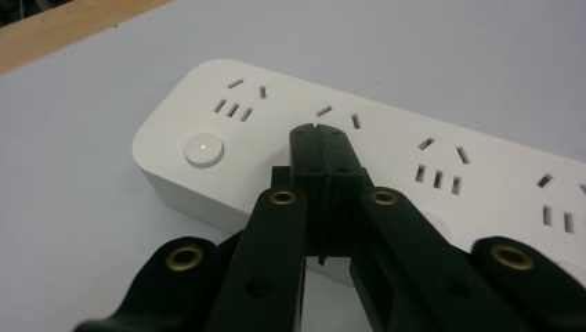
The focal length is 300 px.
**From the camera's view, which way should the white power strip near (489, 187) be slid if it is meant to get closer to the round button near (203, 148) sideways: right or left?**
left

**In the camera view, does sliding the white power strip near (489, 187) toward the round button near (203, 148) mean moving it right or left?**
left

